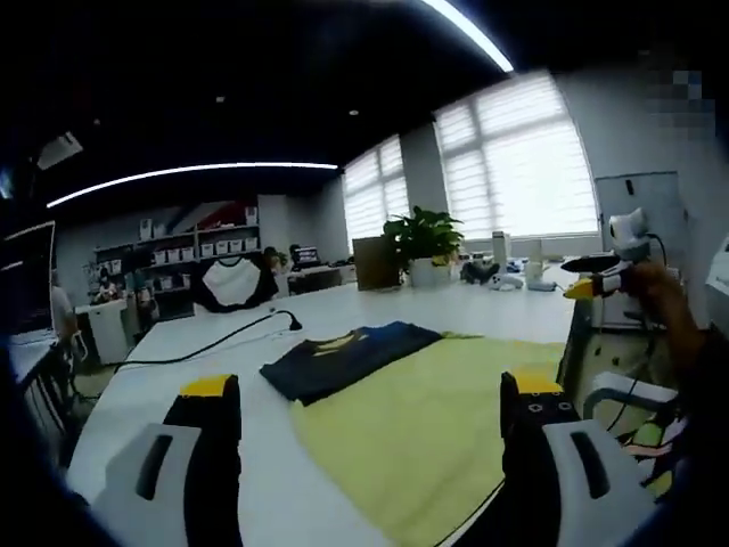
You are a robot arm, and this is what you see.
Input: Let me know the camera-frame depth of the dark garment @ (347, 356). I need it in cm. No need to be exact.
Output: About 41 centimeters
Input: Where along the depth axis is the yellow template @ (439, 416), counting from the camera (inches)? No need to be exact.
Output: About 9 inches
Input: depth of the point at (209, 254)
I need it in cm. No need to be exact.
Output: About 403 centimeters
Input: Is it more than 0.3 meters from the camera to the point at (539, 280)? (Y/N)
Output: Y
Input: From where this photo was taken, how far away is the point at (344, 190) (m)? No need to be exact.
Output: About 4.54 meters
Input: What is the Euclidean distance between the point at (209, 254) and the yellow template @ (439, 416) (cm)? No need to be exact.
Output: About 513 centimeters
